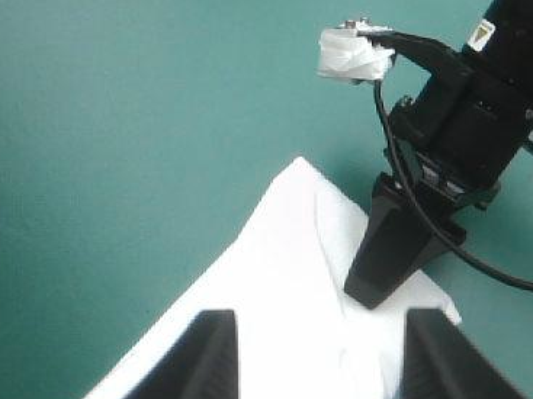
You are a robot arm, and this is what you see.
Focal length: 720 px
1. Along the approach direction, how far must the gripper still advance to reach the shirt at (254, 338)? Reply in plain English.
Projected onto the approach axis, the distance from the fingertips to the shirt at (254, 338) comes to 27.0 cm.
2. left/right distance from the fingertips to the shirt at (254, 338)
Reply in plain English.
To be in line with the shirt at (254, 338), the fingertips should slide 3.8 cm left.
